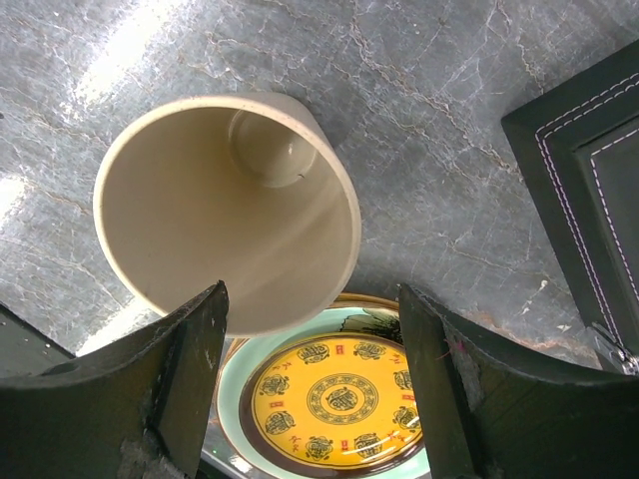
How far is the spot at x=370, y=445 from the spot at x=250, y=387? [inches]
About 5in
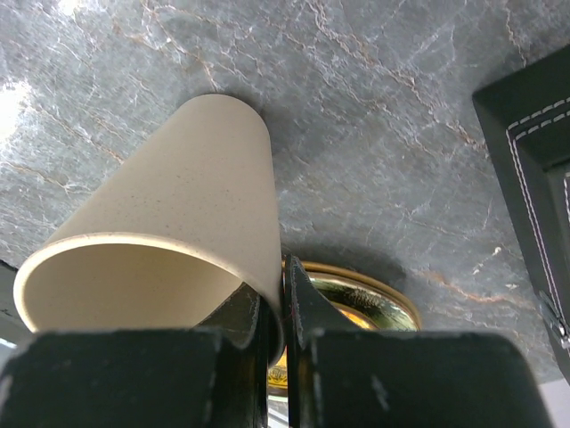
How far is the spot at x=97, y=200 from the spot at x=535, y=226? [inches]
About 8in
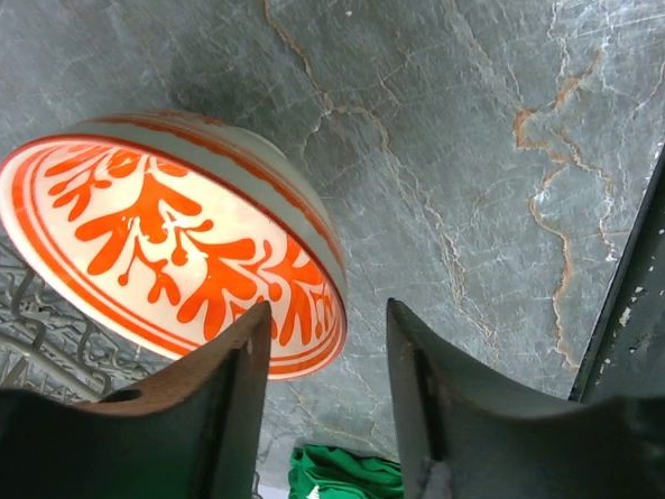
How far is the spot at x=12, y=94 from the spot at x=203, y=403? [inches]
About 7in
